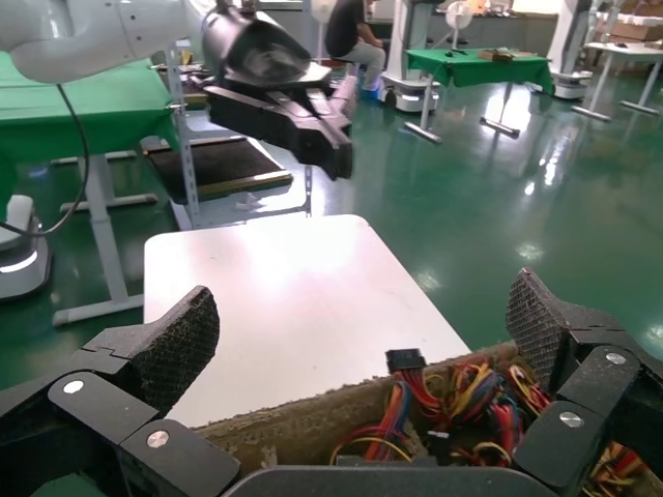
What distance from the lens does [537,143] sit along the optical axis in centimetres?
360.3

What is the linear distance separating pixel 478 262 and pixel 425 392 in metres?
1.85

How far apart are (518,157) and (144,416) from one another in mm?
3609

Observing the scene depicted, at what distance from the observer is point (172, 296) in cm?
92.2

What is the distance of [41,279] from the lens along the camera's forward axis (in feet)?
5.89

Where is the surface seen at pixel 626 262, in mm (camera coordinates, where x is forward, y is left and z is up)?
(2231, -1465, -70)

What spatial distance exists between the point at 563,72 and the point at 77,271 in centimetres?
524.1

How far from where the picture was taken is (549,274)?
2.12 meters

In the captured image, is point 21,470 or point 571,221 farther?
point 571,221

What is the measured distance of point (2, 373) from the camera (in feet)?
4.76

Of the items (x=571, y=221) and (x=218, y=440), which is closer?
(x=218, y=440)

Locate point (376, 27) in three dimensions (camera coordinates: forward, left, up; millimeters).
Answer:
(4325, -431, 2113)

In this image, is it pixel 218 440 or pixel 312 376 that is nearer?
pixel 218 440

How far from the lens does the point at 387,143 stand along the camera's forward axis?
11.556ft

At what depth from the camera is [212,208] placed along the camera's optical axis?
1.79 meters

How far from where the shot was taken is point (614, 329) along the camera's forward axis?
109mm

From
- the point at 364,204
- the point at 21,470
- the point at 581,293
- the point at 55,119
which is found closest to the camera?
the point at 21,470

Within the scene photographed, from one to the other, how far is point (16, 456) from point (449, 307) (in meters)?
1.90

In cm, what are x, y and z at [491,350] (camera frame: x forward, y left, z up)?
(46.5, -16.5, -10.6)

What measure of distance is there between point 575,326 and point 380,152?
10.933 feet

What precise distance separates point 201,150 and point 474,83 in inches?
92.83

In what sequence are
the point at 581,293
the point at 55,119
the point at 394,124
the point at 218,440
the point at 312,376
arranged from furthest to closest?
the point at 394,124 → the point at 581,293 → the point at 55,119 → the point at 312,376 → the point at 218,440

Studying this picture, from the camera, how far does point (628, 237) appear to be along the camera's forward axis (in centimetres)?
243.1
